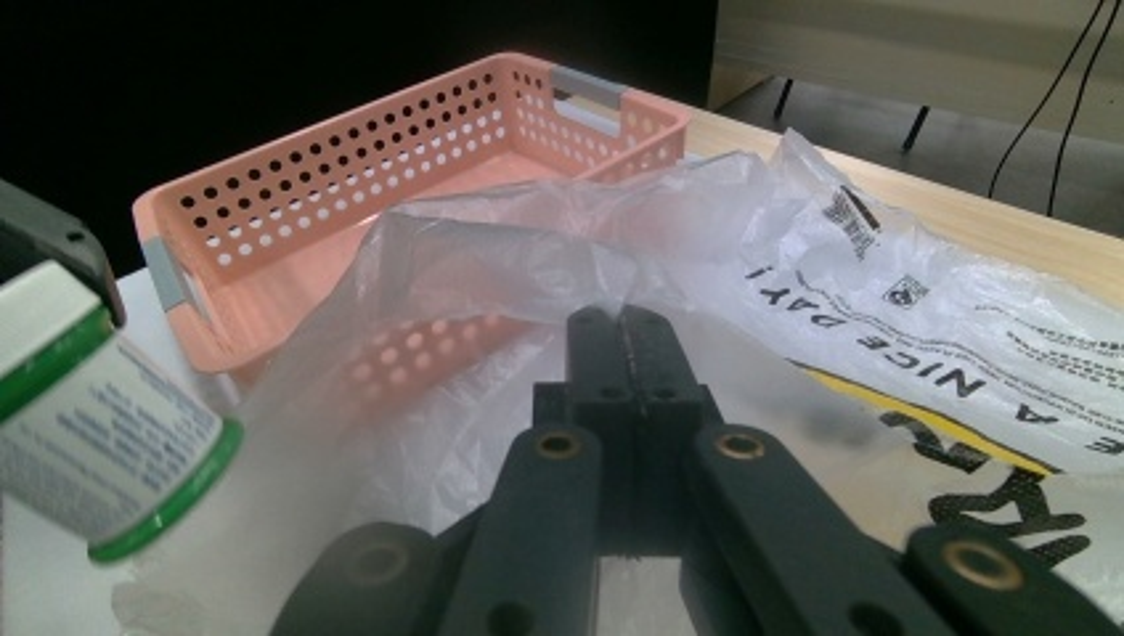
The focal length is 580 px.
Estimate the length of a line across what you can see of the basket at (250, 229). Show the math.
Real size ≈ 29.8 cm
Edges: (162, 305), (600, 79)
Apparent size = √((600 − 162)² + (305 − 79)²) = 493 px
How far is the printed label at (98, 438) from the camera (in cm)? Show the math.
Real size ≈ 3.0 cm
Edges: (50, 390), (160, 501)
Apparent size = √((160 − 50)² + (501 − 390)²) = 156 px
Distance from the camera = focal length × real size ÷ apparent size = 580 × 3.0 ÷ 156 = 11.2 cm
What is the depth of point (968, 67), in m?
1.21
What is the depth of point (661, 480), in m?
0.08
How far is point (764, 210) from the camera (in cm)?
33.9
